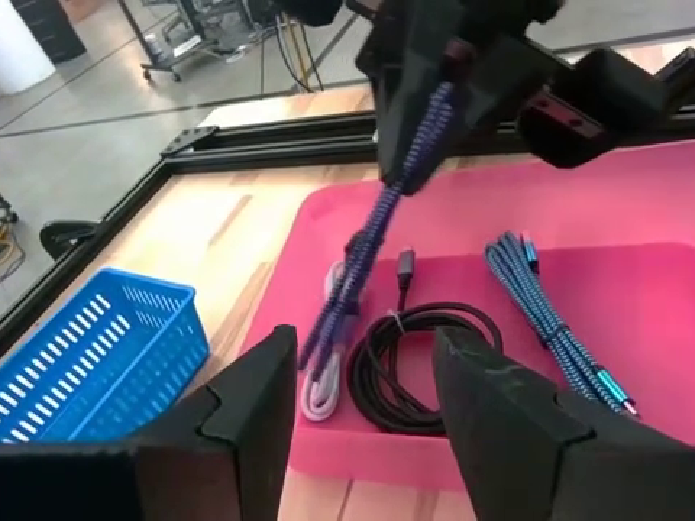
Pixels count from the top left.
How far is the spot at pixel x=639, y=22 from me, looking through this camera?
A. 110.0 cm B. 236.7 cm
B
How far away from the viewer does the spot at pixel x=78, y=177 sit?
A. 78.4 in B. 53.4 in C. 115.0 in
C
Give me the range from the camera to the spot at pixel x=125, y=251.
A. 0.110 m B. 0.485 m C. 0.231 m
B
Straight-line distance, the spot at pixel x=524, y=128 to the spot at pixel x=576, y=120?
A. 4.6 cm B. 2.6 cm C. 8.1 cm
B
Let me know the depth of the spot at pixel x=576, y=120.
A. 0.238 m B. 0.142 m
A
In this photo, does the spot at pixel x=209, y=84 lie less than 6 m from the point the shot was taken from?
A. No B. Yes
B
